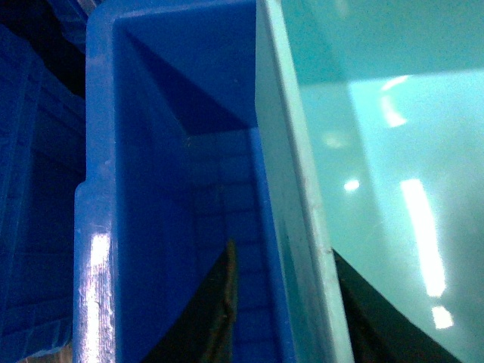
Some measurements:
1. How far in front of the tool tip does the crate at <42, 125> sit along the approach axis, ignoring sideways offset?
30.1 cm along the approach axis.
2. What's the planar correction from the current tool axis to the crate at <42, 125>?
You'd move 26.8 cm to the left and 5.8 cm down.
